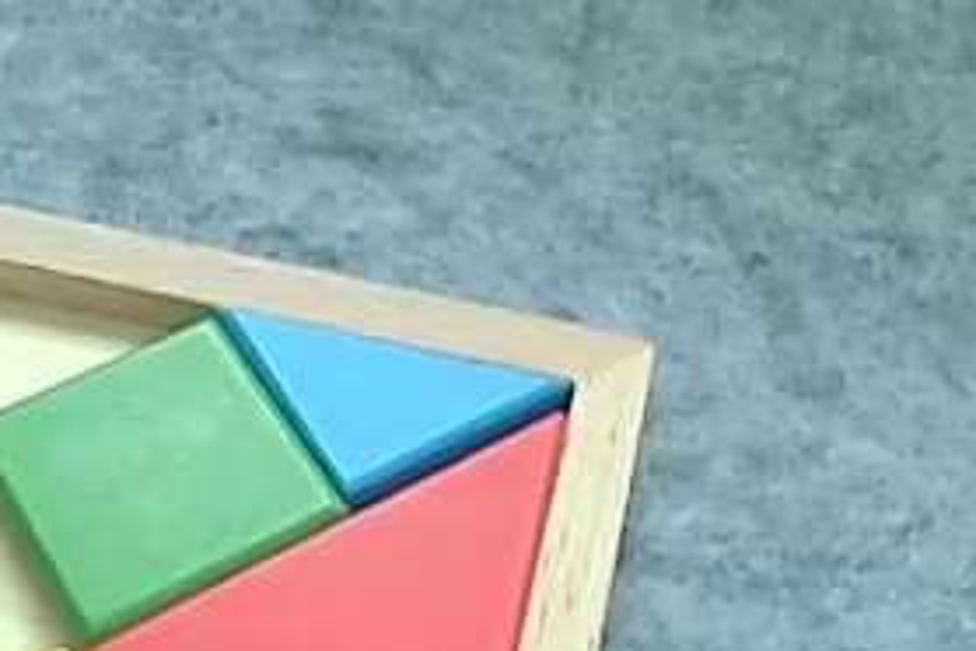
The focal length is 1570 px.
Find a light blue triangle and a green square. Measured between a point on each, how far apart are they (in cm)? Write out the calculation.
Light blue triangle: pixel (386, 411), depth ≈ 19.9 cm
Green square: pixel (152, 474), depth ≈ 19.2 cm
Gap across the image ≈ 2.9 cm
Depth gap = 19.9 − 19.2 = 0.7 cm
Total distance = √(gap across the image² + depth gap²) = √(2.9² + 0.7²) = 3.0 cm
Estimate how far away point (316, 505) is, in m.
0.191
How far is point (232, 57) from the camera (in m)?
0.241
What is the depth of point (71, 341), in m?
0.210
